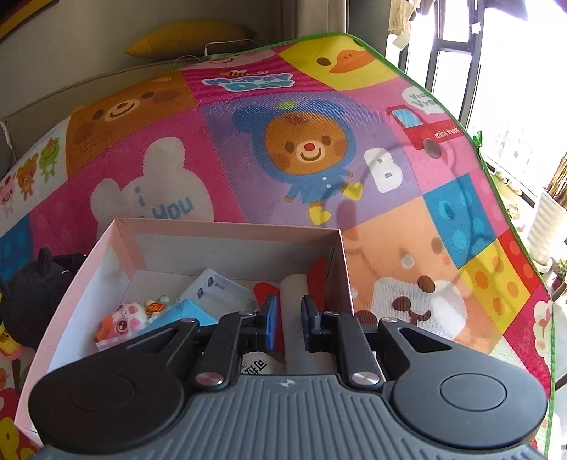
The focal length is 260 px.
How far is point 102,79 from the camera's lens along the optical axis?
2.127 ft

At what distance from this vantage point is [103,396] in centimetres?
4.1

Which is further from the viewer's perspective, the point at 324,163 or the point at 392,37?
the point at 392,37

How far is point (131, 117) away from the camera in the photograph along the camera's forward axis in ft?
0.86

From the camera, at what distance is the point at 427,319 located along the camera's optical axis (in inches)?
8.53

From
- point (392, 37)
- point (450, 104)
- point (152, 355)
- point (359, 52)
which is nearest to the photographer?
point (152, 355)

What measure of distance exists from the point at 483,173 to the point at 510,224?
0.281ft

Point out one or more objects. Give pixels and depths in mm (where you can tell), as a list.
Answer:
- pink cardboard box (226,254): 214 mm
- white toy rocket (292,283)
- small pink plush toy (122,318): 159 mm
- blue packet (184,311): 164 mm
- yellow cushion (191,38): 607 mm

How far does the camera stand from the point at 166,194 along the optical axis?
24.9cm

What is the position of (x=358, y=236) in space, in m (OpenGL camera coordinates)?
(0.074, 0.002, -0.266)

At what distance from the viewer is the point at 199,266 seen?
0.22 m

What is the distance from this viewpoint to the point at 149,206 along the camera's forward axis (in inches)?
9.78

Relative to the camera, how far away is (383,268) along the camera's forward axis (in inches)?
10.18

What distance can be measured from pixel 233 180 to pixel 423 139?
0.24 meters

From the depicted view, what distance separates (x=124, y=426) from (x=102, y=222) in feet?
0.91

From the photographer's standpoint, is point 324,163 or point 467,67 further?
point 467,67

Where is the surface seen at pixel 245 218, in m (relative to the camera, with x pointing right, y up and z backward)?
(-0.040, 0.020, -0.256)

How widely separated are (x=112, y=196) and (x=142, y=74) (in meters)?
0.73
